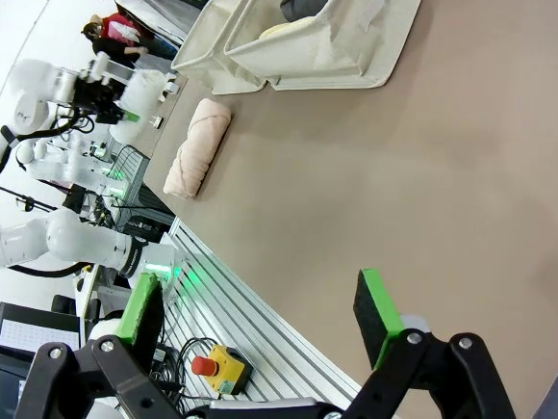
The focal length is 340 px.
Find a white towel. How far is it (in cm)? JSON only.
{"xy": [210, 120], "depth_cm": 68.8}
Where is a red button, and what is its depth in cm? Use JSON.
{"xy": [204, 366], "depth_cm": 59.7}
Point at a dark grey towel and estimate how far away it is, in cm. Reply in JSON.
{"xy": [304, 2], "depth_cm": 48.6}
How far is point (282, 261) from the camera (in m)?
0.446
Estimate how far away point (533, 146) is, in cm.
23.2
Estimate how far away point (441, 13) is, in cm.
36.0
